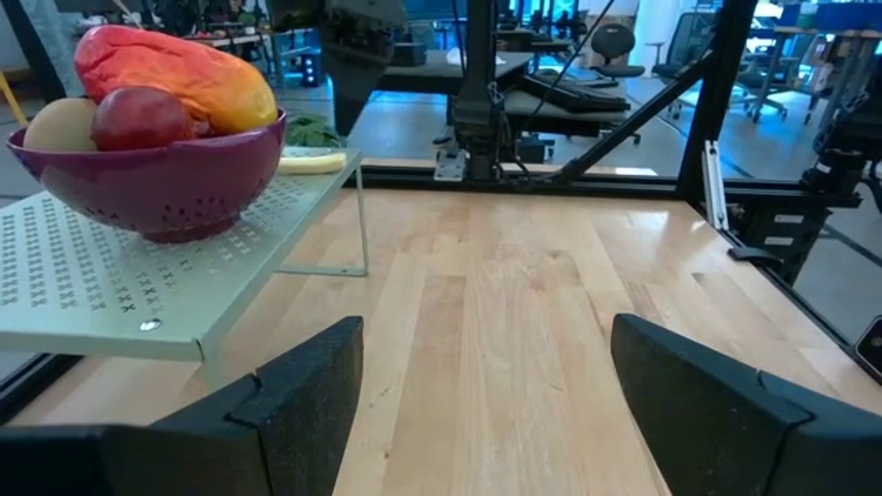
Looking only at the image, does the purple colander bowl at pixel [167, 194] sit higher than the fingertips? yes
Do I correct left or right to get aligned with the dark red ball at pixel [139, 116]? left
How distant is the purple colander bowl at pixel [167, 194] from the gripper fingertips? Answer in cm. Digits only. 20.5
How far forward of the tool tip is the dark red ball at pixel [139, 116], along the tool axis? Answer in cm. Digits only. 13.1
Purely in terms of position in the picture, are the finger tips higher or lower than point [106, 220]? lower
